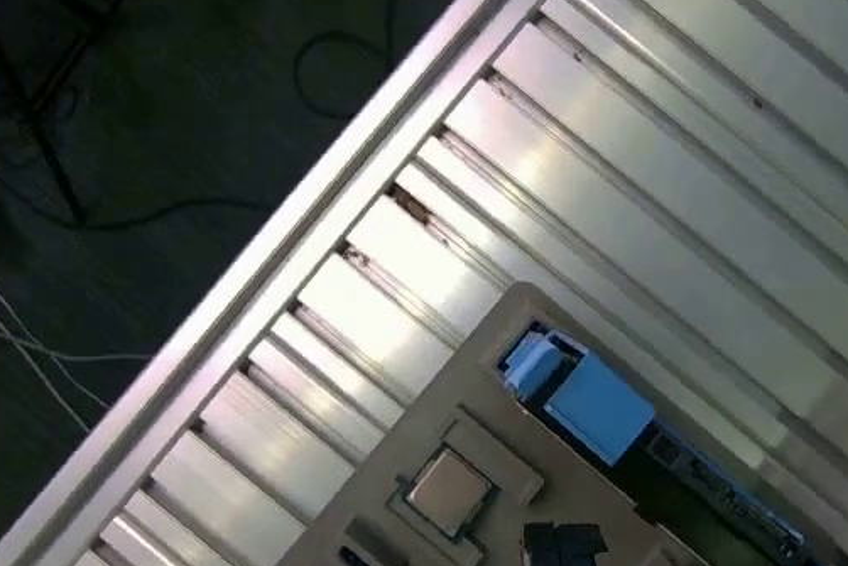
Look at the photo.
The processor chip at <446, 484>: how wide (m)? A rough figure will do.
0.03
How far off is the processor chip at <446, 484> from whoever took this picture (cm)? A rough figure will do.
33
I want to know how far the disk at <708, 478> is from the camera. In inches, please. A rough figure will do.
8
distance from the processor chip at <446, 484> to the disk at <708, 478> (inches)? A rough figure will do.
7
